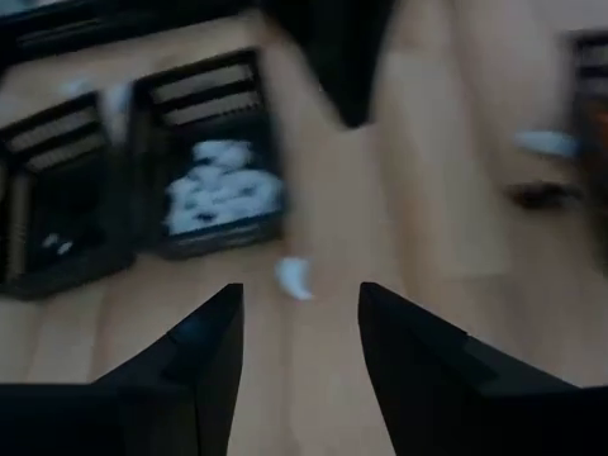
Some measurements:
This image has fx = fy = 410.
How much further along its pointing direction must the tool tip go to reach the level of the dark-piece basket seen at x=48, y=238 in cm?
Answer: about 21.1 cm
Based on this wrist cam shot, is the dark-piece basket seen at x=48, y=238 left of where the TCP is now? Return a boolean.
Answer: true
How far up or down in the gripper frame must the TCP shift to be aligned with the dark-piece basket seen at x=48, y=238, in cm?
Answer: down: 6.8 cm
